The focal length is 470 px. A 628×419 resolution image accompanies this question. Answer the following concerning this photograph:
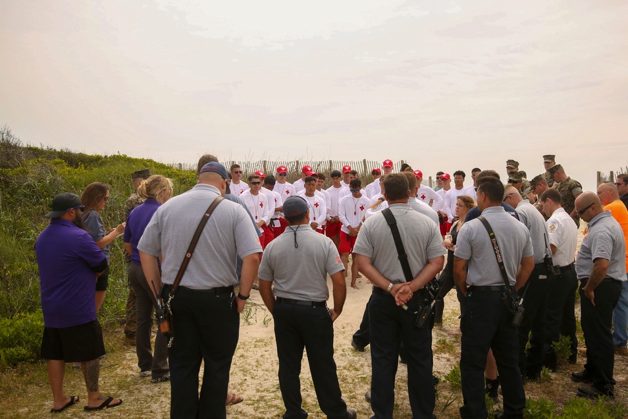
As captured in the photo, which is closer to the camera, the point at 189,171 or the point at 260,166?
the point at 189,171

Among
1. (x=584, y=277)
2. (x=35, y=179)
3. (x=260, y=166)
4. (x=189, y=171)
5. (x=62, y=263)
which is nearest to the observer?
(x=62, y=263)

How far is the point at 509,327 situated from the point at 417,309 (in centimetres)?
85

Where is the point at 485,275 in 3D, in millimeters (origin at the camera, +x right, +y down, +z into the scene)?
(1435, 548, 3958)

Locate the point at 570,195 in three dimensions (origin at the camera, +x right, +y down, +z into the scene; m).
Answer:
(4.60, -0.25, 8.47)

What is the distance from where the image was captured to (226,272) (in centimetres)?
364

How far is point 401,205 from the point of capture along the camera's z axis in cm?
401

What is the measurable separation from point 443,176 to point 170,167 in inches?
355

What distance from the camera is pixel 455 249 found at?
13.3 feet

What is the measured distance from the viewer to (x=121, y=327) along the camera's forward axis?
680cm

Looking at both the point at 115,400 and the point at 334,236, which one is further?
the point at 334,236

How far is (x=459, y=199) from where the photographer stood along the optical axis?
5689 mm

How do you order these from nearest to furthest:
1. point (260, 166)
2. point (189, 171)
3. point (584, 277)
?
point (584, 277) → point (189, 171) → point (260, 166)

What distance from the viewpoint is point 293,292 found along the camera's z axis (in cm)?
389

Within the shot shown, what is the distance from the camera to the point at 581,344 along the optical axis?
6.27m

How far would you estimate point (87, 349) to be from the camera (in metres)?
4.32

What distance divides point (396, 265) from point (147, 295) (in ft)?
9.26

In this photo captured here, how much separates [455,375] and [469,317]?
129 centimetres

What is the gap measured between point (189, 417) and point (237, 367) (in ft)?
6.09

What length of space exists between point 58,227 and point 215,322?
1848mm

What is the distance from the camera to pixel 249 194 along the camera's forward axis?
953 cm

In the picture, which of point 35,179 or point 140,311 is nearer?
point 140,311

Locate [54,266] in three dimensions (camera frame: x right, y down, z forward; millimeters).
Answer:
(-2294, 505, 4222)
